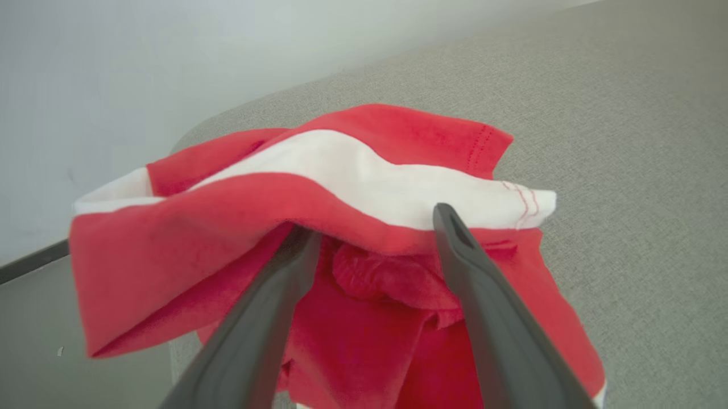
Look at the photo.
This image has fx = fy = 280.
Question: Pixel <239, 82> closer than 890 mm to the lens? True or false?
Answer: True.

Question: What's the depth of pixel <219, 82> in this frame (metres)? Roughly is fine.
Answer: 0.39 m.

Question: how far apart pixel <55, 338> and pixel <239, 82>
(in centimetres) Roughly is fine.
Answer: 58 cm.

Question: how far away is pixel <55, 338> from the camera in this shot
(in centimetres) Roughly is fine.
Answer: 48 cm.

